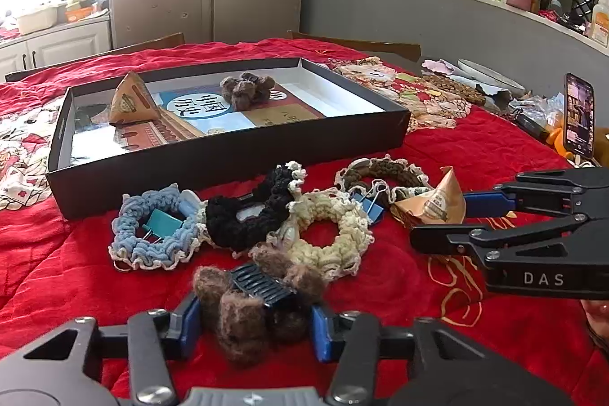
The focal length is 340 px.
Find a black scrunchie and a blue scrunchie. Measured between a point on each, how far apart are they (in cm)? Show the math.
Black scrunchie: pixel (229, 233), depth ≈ 18.5 cm
Blue scrunchie: pixel (128, 249), depth ≈ 17.9 cm
Gap across the image ≈ 5.8 cm
Depth gap = 18.5 - 17.9 = 0.6 cm
Distance = √(gap across the image² + depth gap²) = √(5.8² + 0.6²) = 5.8 cm
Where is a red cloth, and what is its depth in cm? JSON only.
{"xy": [19, 273], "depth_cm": 17.2}
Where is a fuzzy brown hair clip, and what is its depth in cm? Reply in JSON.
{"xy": [246, 91], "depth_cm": 33.9}
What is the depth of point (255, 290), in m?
0.134
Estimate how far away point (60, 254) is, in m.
0.188
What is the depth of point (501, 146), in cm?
35.3
